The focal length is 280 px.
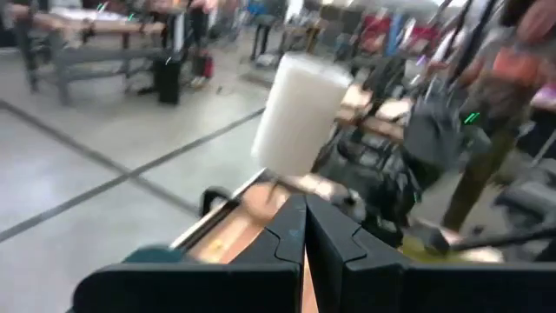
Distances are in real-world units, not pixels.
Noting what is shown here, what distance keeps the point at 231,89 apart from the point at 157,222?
3318mm

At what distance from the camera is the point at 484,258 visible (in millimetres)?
764

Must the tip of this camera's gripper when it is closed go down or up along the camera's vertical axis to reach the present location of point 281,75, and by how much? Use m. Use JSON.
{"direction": "up", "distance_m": 0.191}

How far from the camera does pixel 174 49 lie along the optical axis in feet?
13.401

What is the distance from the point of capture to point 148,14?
12.365 feet

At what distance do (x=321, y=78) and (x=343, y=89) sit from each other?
63mm

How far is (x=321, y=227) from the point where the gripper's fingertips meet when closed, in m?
0.032

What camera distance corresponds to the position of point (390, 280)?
0.041 metres

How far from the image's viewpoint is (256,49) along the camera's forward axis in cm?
589.8

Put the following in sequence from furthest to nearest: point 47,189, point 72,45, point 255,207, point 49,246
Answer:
1. point 72,45
2. point 47,189
3. point 49,246
4. point 255,207

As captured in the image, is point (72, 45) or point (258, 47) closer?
point (72, 45)

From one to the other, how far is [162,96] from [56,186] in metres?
1.925

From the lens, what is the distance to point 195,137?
3029 millimetres

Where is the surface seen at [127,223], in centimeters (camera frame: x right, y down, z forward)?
(-98.8, 41.5, 181.2)

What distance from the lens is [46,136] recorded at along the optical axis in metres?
2.472

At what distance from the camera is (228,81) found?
200.36 inches

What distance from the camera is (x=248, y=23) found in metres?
5.710

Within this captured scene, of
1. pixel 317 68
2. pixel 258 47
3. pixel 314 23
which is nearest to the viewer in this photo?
pixel 317 68

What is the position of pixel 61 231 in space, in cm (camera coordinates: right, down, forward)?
(-129.5, 43.1, 164.9)

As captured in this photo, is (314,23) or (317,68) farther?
(314,23)

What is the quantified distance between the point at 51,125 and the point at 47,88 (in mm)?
1057

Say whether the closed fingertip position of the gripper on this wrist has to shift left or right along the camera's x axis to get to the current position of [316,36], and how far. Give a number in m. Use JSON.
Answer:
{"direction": "right", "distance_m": 0.640}

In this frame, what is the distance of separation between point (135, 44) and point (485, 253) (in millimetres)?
4417

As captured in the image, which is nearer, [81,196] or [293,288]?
[293,288]

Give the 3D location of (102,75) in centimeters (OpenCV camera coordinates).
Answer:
(-218.4, -102.9, 342.9)

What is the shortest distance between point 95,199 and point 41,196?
32.9 centimetres

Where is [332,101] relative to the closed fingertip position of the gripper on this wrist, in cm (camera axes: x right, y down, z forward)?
(9.7, -13.7, 46.8)
